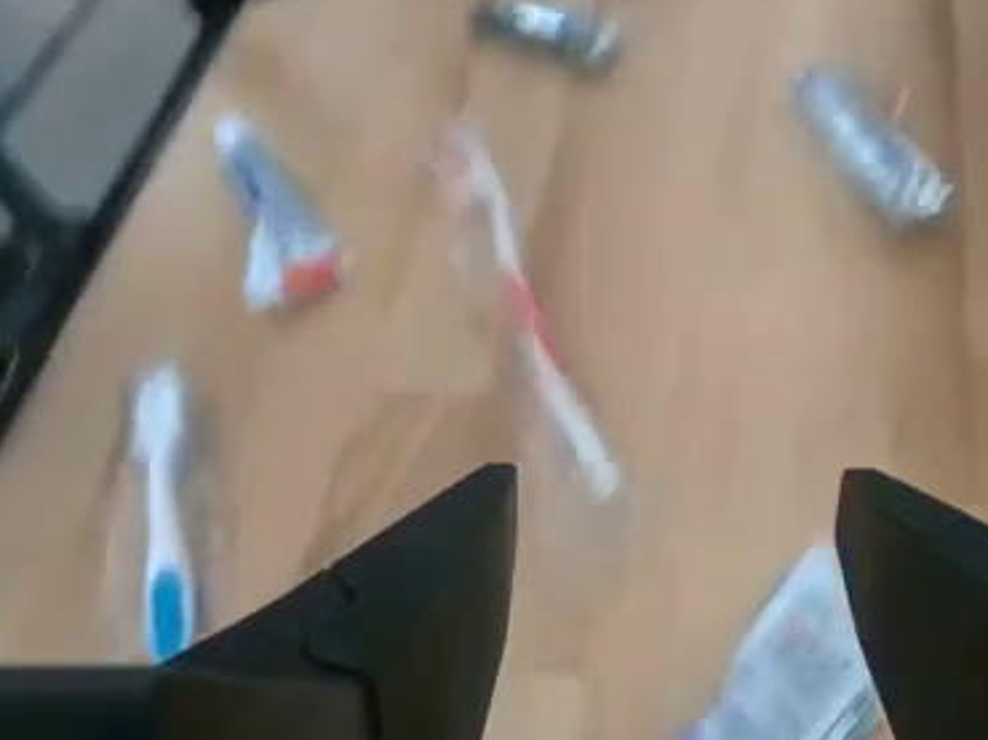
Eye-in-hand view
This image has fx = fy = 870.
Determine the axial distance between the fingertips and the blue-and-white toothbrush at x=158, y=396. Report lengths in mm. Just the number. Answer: 164
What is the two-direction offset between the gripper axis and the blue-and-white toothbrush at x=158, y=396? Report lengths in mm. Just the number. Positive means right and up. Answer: -160, -58
